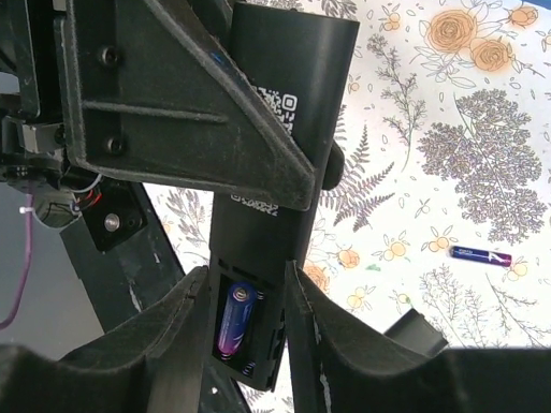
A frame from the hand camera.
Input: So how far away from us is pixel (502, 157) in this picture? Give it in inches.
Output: The depth is 14.2 in.
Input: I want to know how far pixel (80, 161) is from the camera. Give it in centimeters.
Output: Pixel (80, 161) sits about 14.2 cm away.
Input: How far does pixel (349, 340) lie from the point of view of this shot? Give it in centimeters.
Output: Approximately 8.2 cm.
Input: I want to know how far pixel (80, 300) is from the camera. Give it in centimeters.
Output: Close to 47.3 cm.
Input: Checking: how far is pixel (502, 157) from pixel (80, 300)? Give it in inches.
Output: It's about 17.9 in.
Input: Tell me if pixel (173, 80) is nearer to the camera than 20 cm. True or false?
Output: true
